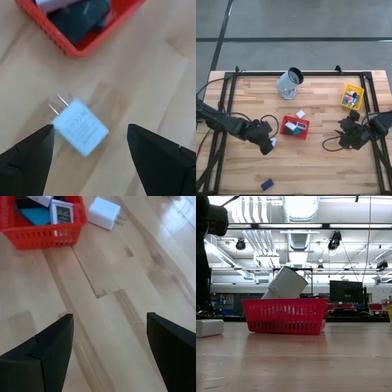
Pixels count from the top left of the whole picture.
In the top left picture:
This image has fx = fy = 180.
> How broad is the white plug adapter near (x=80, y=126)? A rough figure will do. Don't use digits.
five centimetres
